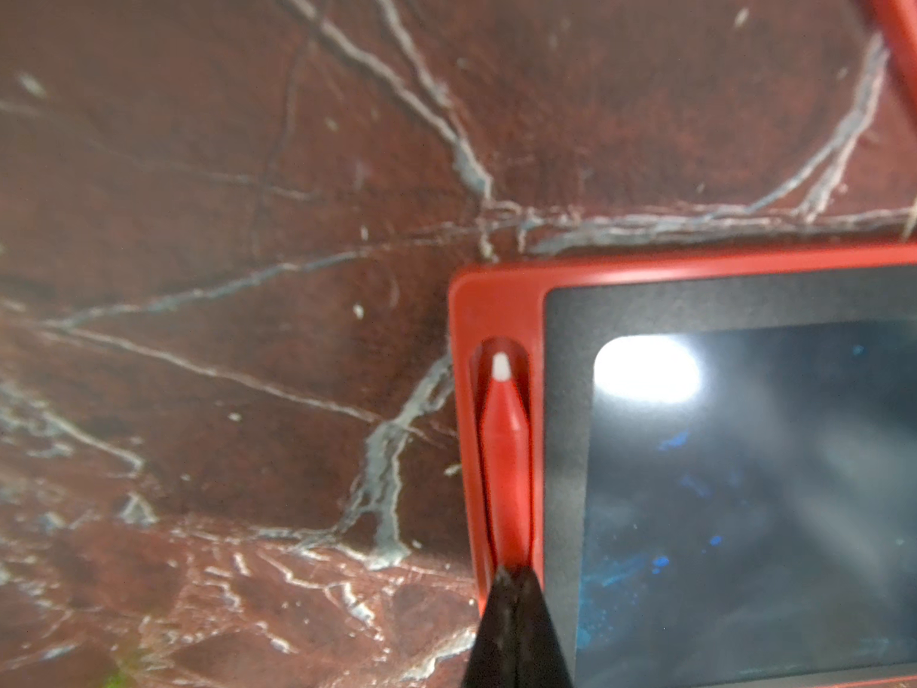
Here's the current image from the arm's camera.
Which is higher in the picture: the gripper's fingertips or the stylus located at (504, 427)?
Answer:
the stylus located at (504, 427)
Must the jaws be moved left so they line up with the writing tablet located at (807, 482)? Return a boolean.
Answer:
false
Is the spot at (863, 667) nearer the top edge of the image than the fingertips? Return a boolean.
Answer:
false
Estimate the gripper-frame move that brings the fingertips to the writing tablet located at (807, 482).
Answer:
right by 6.5 centimetres, up by 2.5 centimetres, forward by 0.5 centimetres
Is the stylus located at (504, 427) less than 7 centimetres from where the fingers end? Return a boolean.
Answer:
true
